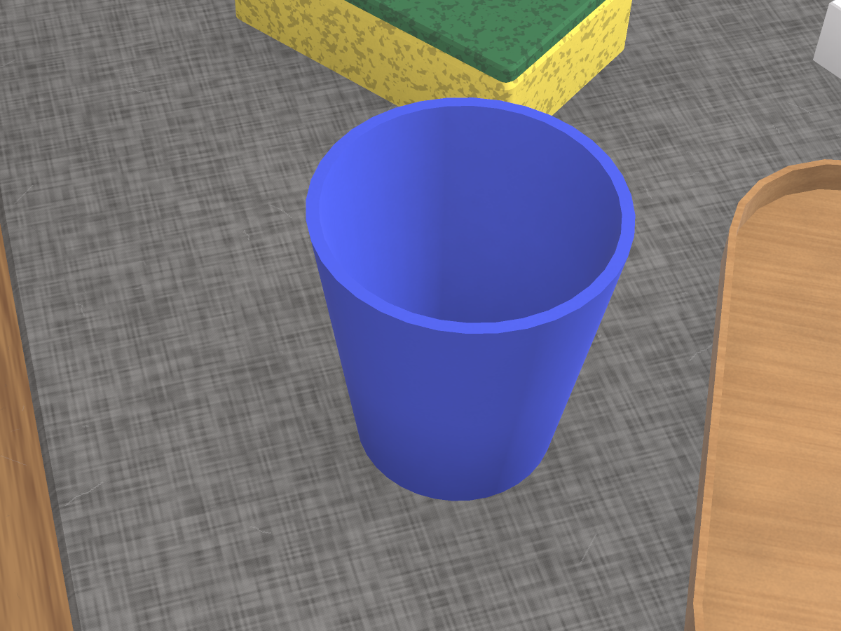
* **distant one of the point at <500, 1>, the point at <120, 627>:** The point at <500, 1>.
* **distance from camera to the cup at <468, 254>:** 394 mm.
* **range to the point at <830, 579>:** 370 mm.
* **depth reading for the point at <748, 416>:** 402 mm.
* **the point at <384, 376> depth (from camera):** 345 mm.
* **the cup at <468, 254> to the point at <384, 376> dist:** 61 mm.
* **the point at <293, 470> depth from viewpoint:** 390 mm.
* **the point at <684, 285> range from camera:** 436 mm.
